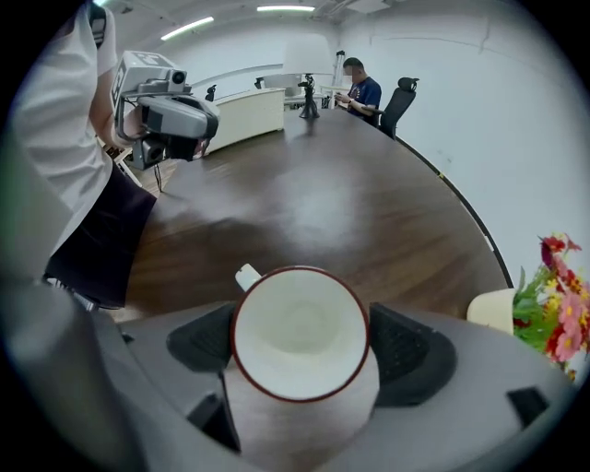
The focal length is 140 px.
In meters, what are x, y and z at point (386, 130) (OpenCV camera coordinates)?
(0.852, -1.049, 1.070)

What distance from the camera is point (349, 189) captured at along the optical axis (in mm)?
252

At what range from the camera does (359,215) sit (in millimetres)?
218

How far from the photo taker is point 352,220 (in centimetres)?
21.2

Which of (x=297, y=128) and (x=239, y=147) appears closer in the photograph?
(x=239, y=147)

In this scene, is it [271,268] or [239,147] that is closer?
[271,268]

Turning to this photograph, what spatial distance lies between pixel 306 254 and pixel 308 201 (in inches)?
3.93

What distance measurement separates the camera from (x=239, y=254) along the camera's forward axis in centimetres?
18.8

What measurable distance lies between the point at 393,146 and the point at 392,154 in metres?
0.082

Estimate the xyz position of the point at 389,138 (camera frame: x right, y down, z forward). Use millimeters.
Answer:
(333, -366, 414)

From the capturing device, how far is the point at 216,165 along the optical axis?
1.088 ft

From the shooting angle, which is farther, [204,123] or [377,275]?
[377,275]

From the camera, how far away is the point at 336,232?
202mm

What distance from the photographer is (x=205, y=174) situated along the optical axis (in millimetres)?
311

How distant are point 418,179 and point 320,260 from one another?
335mm

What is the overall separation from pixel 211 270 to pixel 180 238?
4.32 inches

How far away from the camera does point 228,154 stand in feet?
1.190
